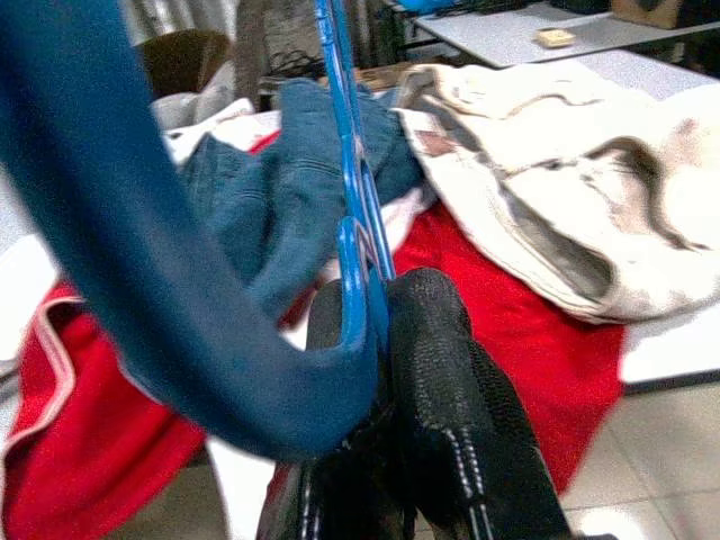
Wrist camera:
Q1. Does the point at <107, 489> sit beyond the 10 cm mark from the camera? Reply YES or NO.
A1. YES.

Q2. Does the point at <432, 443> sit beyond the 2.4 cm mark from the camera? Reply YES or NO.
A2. YES.

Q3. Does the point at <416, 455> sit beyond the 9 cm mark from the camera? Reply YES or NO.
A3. NO.

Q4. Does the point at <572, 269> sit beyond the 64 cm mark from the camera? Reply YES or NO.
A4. NO.

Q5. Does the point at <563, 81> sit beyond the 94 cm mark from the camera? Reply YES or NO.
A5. NO.

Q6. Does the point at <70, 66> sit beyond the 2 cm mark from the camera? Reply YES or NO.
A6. YES.

